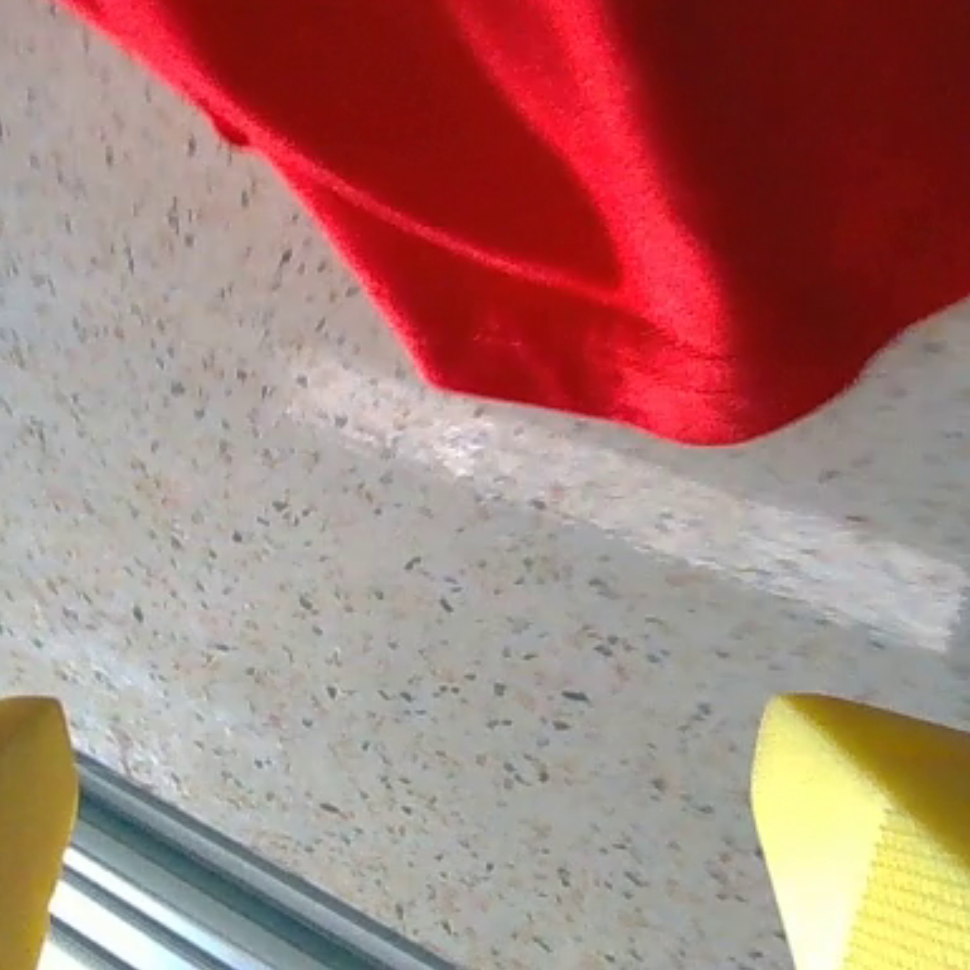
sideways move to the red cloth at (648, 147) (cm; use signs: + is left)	-3.5
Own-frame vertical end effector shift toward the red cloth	up
